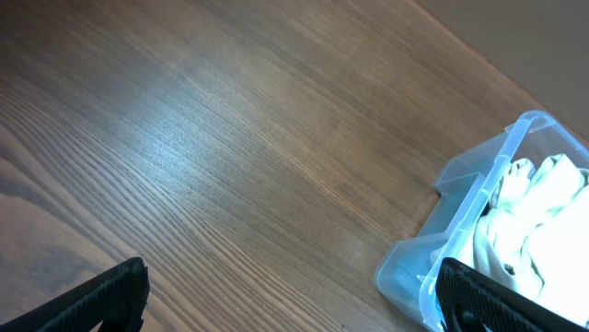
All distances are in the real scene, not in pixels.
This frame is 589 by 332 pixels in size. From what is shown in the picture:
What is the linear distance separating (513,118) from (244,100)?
1.494 ft

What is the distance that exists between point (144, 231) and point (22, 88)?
227mm

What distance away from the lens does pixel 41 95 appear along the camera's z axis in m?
0.357

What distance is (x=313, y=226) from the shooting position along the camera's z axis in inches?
15.36

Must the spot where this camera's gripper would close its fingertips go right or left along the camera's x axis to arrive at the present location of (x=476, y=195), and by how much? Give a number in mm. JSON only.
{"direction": "right", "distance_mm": 184}

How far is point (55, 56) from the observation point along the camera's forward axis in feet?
1.217

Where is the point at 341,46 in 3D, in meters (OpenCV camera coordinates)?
(0.074, -0.188, 0.468)

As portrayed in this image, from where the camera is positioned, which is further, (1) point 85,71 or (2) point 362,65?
(2) point 362,65

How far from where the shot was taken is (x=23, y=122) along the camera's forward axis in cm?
34.6

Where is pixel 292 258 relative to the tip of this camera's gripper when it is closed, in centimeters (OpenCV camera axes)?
(-0.3, 8.1, 27.9)

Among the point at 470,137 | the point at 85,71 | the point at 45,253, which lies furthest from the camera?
the point at 470,137

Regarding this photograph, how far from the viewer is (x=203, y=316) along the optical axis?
33.8 centimetres

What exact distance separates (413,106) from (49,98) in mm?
498

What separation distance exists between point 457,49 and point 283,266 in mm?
469

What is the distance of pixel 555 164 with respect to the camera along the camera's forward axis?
31.4 cm

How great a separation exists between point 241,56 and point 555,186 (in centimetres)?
40.9

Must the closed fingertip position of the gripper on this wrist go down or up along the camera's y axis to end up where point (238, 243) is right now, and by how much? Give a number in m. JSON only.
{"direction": "down", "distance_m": 0.059}

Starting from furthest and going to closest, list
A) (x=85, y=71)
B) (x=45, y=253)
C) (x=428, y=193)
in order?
(x=428, y=193) → (x=85, y=71) → (x=45, y=253)

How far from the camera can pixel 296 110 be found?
1.393 feet

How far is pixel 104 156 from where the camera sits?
1.166 ft

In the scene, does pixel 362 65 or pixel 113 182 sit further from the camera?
pixel 362 65

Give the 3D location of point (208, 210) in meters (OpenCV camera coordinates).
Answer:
(-0.106, 0.054, 0.366)

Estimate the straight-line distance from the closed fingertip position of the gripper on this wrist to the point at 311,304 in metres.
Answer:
0.304

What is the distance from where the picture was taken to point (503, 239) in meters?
0.300

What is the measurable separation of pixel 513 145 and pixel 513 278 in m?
0.140

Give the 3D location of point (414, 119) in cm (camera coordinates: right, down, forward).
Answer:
(18.6, -7.4, 46.5)

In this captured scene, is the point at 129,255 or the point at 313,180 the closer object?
the point at 129,255
